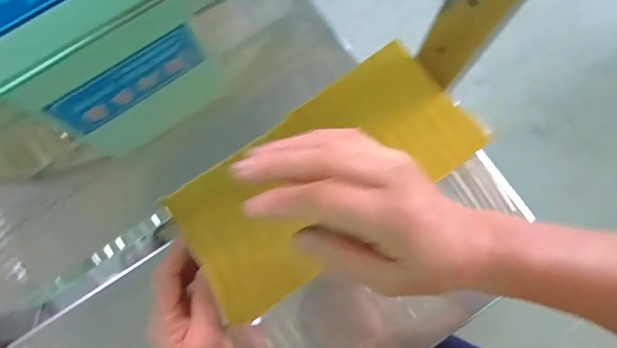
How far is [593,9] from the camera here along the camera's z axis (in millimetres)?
1359

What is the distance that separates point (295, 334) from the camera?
705 mm

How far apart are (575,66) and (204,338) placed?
1512mm

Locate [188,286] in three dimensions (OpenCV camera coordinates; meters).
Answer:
(-0.097, 0.091, 0.345)

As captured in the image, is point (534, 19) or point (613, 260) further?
point (534, 19)

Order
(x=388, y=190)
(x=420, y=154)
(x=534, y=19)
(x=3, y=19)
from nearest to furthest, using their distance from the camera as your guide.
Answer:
(x=388, y=190) < (x=420, y=154) < (x=3, y=19) < (x=534, y=19)

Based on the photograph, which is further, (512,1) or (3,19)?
(3,19)

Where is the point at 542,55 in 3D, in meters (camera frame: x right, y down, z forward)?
(0.764, -0.386, 1.381)

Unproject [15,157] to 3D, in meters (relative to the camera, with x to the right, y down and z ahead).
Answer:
(-0.617, -0.035, 0.890)

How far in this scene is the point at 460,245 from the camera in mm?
243

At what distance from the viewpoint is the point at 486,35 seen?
0.279 metres

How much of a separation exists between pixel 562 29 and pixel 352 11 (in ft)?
2.218

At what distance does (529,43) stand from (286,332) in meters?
1.210

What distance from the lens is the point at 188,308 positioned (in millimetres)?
339

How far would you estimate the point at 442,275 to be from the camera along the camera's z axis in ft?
0.796

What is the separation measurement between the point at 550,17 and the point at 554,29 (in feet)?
0.132

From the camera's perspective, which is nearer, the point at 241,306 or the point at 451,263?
the point at 451,263

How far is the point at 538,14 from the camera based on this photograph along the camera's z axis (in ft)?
4.413

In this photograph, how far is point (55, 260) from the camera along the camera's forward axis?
3.028ft

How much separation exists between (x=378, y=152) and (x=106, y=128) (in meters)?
0.711

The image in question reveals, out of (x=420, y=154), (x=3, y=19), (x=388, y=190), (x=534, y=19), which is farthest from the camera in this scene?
(x=534, y=19)

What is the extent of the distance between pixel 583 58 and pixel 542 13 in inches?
8.37

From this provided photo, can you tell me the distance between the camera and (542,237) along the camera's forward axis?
0.894 feet
